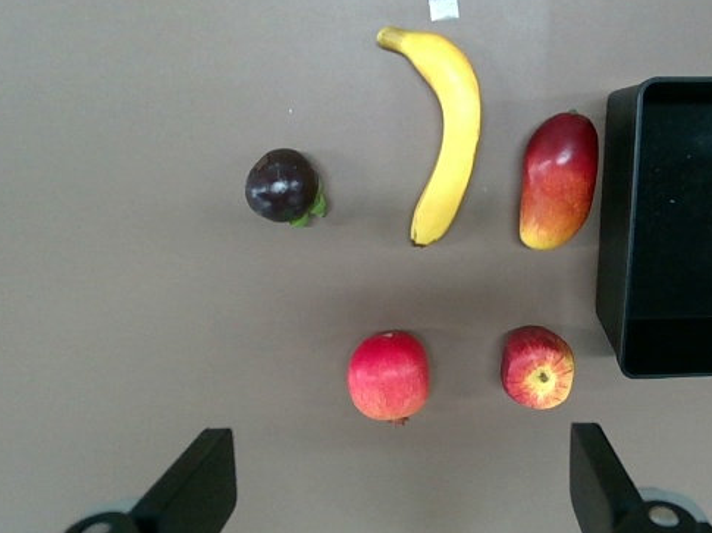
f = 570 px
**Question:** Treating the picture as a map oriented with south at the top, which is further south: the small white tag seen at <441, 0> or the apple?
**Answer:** the small white tag

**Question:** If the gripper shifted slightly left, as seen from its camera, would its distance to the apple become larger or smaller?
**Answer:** larger

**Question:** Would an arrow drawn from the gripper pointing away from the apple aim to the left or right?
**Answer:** left

